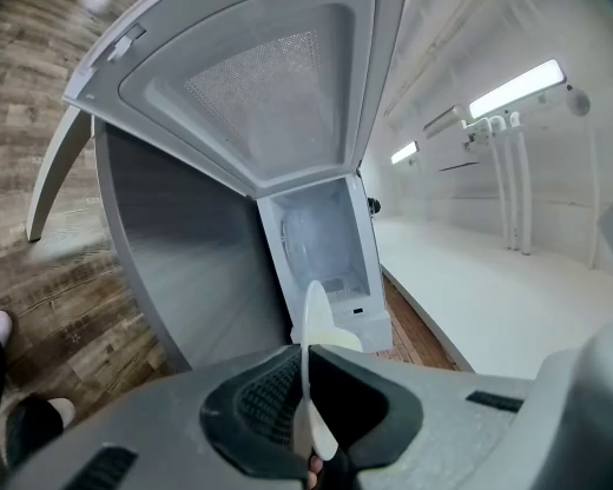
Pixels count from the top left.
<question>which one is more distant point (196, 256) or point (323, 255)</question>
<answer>Point (323, 255)</answer>
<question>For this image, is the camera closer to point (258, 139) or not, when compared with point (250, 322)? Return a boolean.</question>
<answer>True</answer>
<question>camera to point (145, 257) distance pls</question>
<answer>12.6 centimetres</answer>
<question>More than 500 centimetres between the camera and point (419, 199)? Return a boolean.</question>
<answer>False</answer>
